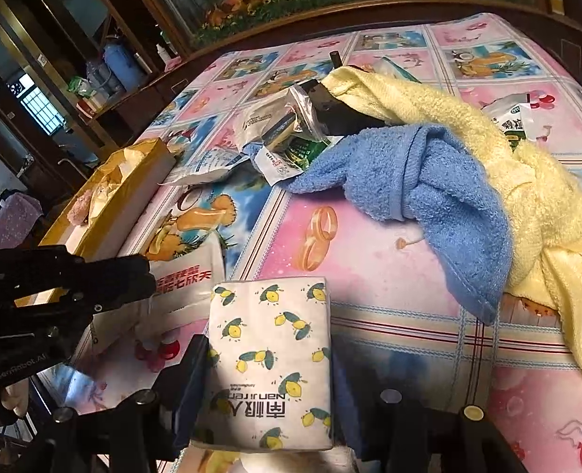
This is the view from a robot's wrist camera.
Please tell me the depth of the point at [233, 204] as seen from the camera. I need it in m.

approx. 0.251 metres

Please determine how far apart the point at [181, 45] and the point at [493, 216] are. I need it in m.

approx. 1.688 metres

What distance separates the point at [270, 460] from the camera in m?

approx. 0.113 metres

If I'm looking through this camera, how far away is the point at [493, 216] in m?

approx. 0.105 metres

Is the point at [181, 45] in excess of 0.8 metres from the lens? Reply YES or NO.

YES

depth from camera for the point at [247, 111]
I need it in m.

approx. 0.284 metres

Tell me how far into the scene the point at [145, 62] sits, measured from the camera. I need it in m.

approx. 1.357 metres

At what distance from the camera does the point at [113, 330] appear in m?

approx. 0.203 metres

